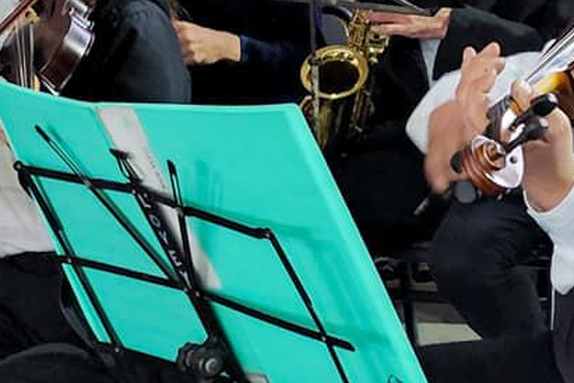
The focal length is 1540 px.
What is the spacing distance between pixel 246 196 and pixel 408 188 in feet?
4.44

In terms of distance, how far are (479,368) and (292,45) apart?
131 cm

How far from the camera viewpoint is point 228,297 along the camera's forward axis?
1.73m

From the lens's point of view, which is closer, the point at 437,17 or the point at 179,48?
the point at 179,48

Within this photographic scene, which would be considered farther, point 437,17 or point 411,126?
point 437,17

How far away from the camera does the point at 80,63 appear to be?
2221 mm

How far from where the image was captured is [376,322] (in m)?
1.57

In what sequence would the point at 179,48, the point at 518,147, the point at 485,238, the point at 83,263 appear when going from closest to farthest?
the point at 518,147 < the point at 83,263 < the point at 179,48 < the point at 485,238

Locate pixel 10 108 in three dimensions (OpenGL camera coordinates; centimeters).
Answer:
(-32, 10, -178)

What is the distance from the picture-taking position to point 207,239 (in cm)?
169

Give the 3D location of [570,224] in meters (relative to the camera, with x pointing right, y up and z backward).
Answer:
(0.29, -0.03, -1.55)

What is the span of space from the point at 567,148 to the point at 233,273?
40cm

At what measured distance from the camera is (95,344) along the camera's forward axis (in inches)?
83.6

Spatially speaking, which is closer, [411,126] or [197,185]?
[197,185]

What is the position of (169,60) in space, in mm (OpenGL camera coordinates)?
(-171, 190, -2248)

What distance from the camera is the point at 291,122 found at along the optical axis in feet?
4.84

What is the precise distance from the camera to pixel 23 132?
1.79 meters

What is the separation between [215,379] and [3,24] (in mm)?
711

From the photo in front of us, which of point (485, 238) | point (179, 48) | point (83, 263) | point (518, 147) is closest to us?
point (518, 147)

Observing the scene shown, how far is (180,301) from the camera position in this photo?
182 centimetres

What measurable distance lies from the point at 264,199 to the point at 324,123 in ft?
5.31

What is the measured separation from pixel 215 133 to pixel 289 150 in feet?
0.30

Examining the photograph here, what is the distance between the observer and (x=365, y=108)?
324 centimetres
